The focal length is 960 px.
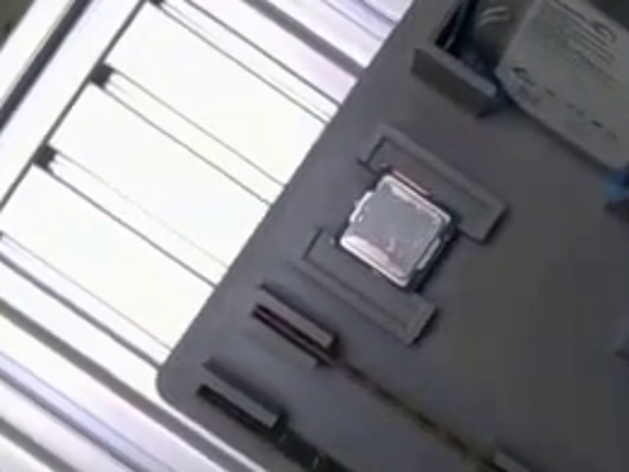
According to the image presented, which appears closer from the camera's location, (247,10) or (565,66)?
(565,66)

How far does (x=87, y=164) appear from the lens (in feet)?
1.27

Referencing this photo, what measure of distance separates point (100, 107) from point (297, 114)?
0.256ft

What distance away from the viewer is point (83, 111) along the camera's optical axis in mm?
387

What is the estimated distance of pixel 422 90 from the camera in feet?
1.22

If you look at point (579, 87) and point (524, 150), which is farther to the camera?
point (524, 150)

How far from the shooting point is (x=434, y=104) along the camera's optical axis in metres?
0.37

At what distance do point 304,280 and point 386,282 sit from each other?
32 mm

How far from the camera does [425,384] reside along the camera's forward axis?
14.39 inches

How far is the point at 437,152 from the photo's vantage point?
0.37 m

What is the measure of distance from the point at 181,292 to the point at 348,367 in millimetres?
73

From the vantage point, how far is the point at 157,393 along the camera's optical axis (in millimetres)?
378

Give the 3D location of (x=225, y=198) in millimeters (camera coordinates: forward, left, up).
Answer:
(382, 35, 14)

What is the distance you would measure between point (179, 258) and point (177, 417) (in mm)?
63

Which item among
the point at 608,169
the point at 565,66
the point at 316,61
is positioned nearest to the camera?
the point at 565,66

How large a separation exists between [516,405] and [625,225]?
8.2cm

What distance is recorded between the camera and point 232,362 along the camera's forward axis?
369 mm

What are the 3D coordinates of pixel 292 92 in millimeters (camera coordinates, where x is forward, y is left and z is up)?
(384, 8, 56)

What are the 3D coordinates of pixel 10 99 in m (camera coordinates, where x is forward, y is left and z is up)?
(0.391, 0.120, 0.053)

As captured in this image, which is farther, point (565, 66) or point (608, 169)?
point (608, 169)

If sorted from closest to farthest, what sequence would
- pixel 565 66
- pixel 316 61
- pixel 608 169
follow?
pixel 565 66 → pixel 608 169 → pixel 316 61

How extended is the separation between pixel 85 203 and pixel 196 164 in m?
0.05

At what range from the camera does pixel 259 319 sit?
349 mm
